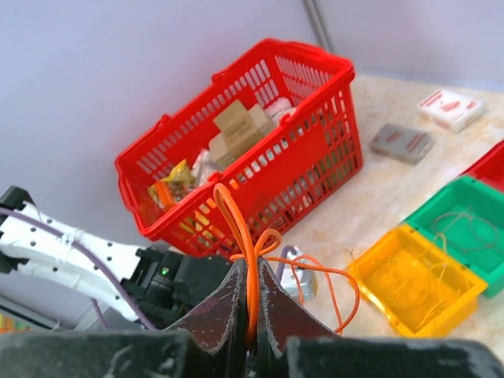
For my lab report, what is the width of the yellow bin?
1) 117 mm 2) 181 mm
Answer: 1) 117 mm
I want to know how far the yellow bin is from the camera.
1) 533 mm 2) 322 mm
Answer: 1) 533 mm
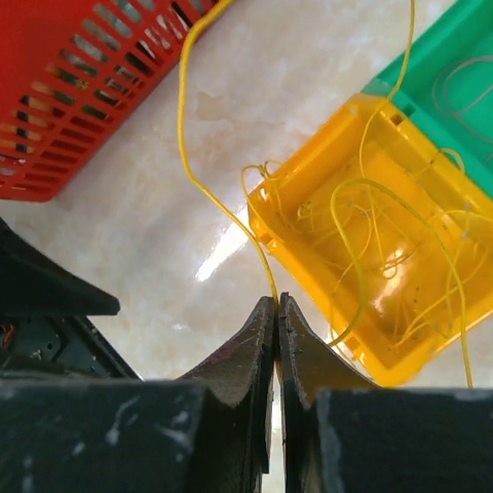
I want to know how far the yellow bin is from the camera.
1) 95 mm 2) 52 mm 3) 311 mm 4) 171 mm
Answer: 3) 311 mm
